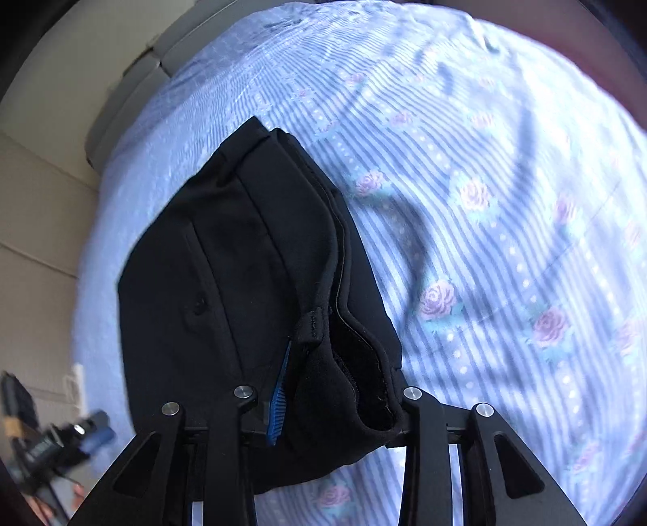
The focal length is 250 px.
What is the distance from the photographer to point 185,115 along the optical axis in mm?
470

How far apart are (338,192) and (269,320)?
95 millimetres

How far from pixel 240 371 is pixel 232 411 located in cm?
8.5

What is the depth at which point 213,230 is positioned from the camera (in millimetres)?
171

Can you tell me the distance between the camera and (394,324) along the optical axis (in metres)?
0.132

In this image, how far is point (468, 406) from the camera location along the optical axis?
102mm

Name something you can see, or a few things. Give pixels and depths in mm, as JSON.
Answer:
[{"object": "sheet", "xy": [505, 242], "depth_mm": 114}, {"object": "pants", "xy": [251, 275], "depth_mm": 156}]

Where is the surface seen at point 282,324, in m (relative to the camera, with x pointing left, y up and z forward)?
(0.027, -0.029, 0.146)

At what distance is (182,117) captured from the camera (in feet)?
1.535

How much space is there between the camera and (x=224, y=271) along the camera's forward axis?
16.3 centimetres

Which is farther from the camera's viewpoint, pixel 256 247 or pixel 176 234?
pixel 176 234

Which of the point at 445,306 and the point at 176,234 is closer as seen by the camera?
the point at 445,306

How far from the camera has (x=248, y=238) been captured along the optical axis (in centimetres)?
16.0

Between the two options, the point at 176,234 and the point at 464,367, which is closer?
the point at 464,367

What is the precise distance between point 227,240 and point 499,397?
7.78 inches

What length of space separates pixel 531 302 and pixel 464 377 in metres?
0.056

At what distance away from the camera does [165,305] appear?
0.584ft

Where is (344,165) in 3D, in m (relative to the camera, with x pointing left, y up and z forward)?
(-0.014, 0.086, 0.178)
